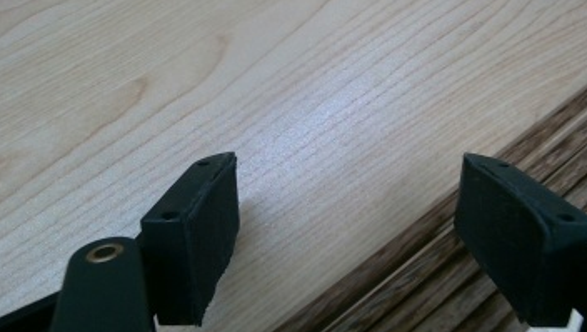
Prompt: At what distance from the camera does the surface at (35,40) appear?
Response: Around 13.6 centimeters

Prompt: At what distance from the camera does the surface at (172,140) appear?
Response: Around 12.1 centimeters

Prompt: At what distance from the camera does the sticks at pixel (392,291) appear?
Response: Around 10.1 centimeters

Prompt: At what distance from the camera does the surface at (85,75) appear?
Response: Around 13.1 centimeters

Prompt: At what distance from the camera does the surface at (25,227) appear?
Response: Around 11.1 centimeters

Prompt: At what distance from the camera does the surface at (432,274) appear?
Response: Around 10.2 centimeters

